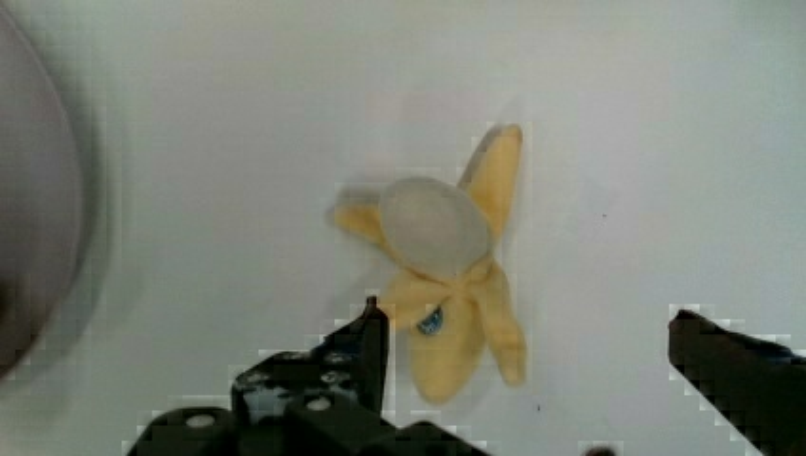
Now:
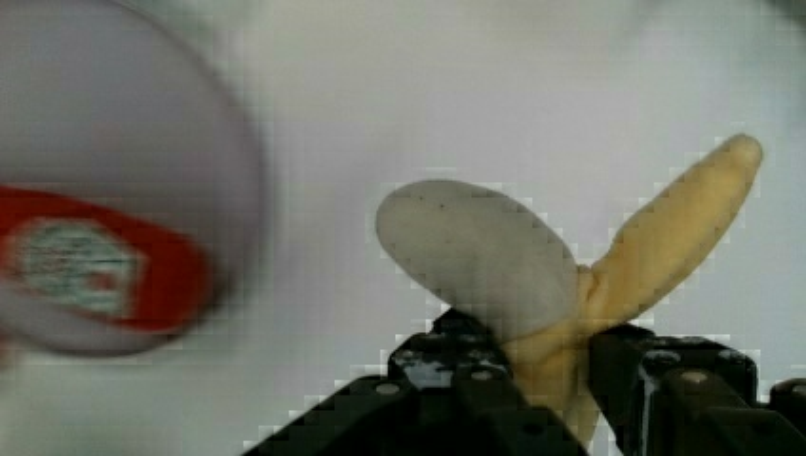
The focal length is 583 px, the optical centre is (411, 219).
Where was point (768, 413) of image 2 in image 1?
on the gripper
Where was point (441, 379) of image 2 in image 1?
on the gripper
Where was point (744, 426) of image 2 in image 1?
on the gripper
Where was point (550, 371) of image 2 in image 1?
moved
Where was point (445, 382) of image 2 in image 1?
on the gripper
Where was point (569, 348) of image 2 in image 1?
moved
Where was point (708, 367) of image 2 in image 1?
on the gripper
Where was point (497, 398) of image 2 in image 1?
on the gripper
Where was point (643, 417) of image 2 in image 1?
on the gripper
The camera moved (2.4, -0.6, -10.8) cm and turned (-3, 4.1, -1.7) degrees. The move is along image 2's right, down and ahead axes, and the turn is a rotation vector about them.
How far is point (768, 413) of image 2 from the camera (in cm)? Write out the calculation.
Match in image 1: it moves with the camera, so can't triangulate
Depth ≈ 9.1 cm
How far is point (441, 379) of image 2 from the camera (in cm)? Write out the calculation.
Match in image 1: it moves with the camera, so can't triangulate
Depth ≈ 11.8 cm
